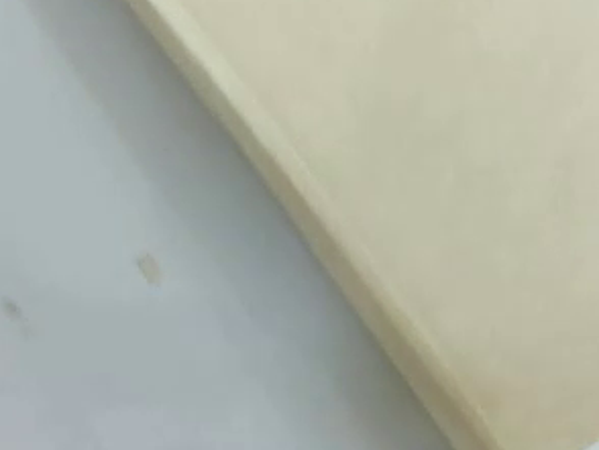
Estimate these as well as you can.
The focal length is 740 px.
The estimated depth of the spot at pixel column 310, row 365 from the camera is 10.3in.
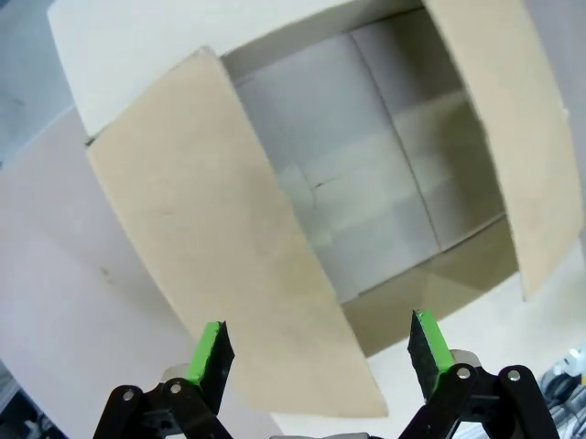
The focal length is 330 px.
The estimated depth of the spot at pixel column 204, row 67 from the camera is 5.4in.
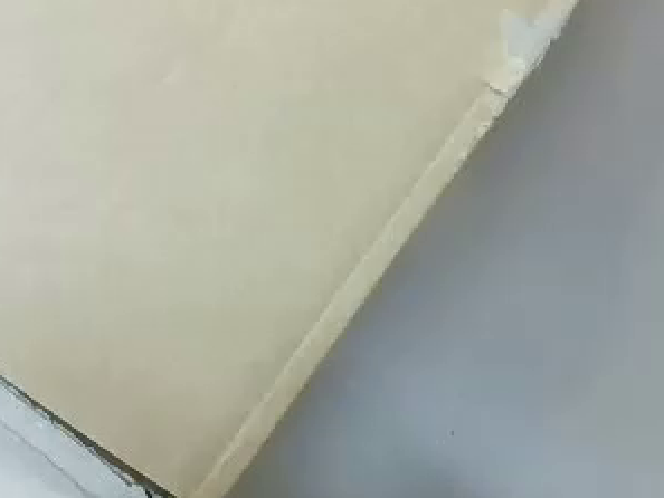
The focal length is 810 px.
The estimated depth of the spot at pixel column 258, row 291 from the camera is 5.8in.
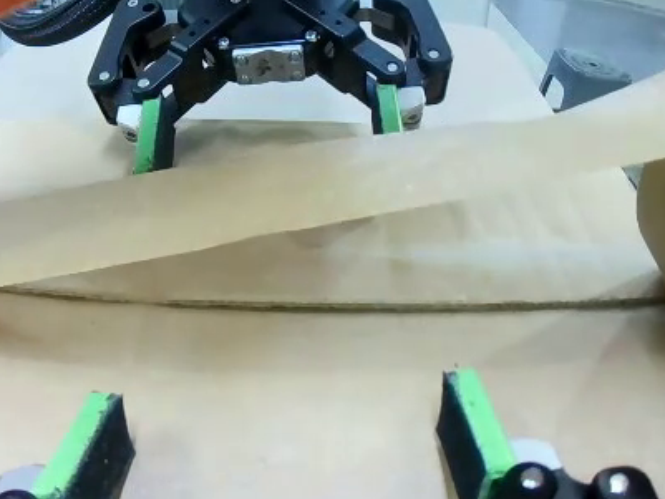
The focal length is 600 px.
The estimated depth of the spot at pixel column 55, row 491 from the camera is 3.7in.
